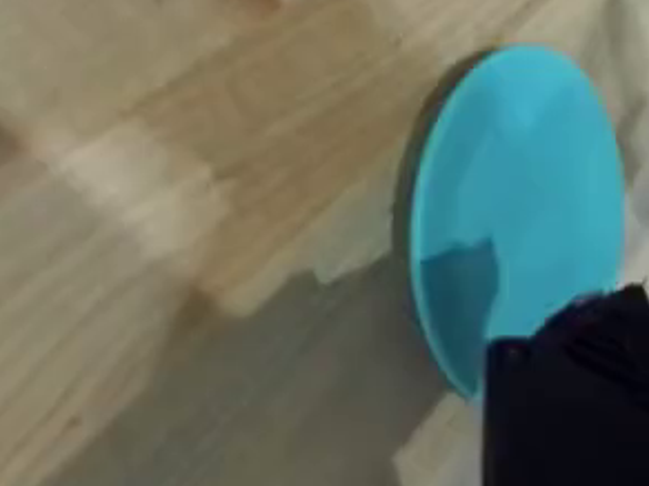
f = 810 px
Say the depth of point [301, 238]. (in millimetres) Around 199 mm.
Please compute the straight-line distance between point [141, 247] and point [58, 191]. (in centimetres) Estimated: 2.0 cm.
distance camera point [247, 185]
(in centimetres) Roughly 18.8 cm from the viewpoint.
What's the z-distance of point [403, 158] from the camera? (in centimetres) Roughly 22.1 cm.
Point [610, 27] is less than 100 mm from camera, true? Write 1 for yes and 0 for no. 0
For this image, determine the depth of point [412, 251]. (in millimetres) It's about 215 mm away.
